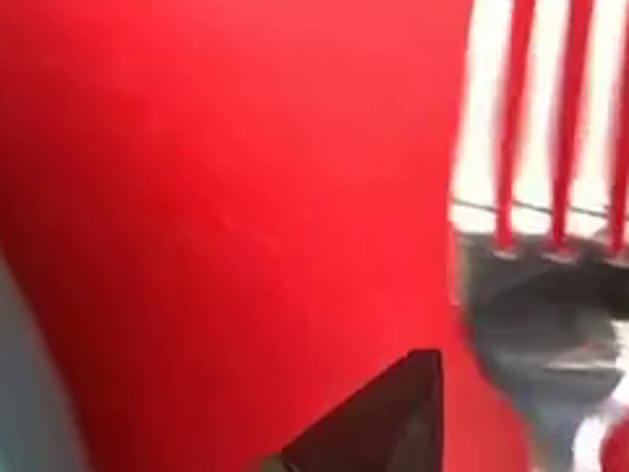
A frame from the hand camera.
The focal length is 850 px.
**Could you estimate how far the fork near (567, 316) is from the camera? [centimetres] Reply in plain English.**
The fork near (567, 316) appears at a camera distance of 10.2 centimetres.

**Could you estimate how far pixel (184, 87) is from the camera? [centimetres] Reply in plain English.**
Pixel (184, 87) appears at a camera distance of 12.5 centimetres.

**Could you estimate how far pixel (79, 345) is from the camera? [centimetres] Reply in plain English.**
Pixel (79, 345) appears at a camera distance of 14.7 centimetres.

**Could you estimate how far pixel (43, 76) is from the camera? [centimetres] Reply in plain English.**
Pixel (43, 76) appears at a camera distance of 13.6 centimetres.

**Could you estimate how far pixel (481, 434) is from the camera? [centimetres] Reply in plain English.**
Pixel (481, 434) appears at a camera distance of 11.7 centimetres.

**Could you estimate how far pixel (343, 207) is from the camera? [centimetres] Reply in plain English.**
Pixel (343, 207) appears at a camera distance of 11.8 centimetres.

